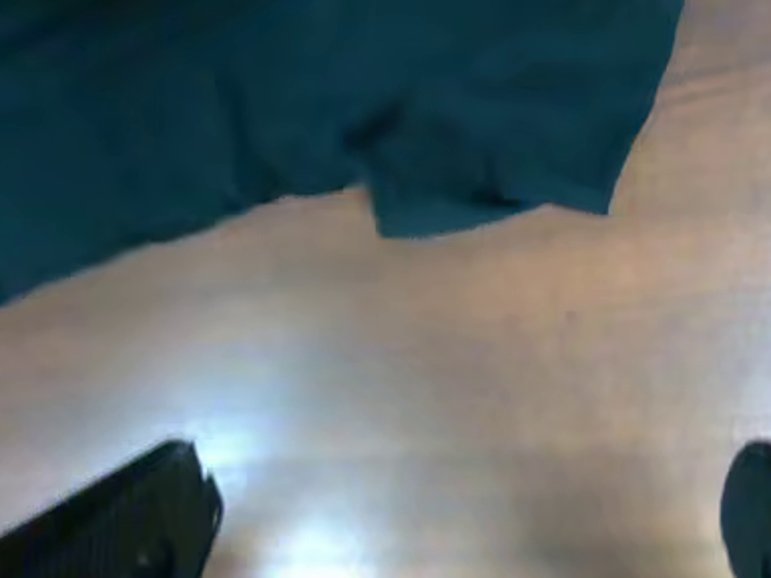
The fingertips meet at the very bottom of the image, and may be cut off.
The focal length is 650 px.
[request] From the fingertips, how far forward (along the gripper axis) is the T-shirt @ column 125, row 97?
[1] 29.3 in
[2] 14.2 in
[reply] 2
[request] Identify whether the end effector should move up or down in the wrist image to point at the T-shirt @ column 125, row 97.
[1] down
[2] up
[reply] 2
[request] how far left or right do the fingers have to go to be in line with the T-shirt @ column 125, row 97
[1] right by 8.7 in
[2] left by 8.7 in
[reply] 2
